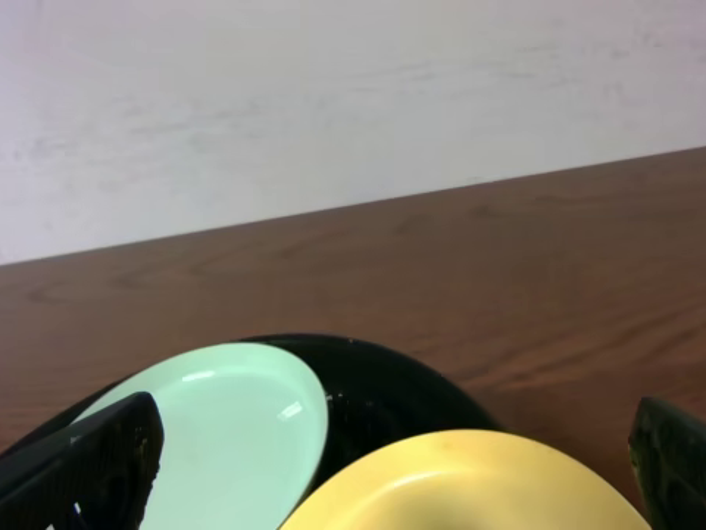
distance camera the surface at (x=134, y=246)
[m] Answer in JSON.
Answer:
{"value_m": 0.651}
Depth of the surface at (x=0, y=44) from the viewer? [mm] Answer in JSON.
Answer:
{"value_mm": 528}
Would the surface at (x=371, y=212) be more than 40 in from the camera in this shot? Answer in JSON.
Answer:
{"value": false}
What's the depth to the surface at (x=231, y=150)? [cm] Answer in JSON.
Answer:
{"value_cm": 57.9}
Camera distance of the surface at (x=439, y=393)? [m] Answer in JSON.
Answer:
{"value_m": 0.305}
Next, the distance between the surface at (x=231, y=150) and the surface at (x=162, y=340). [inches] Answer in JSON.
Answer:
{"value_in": 9.6}
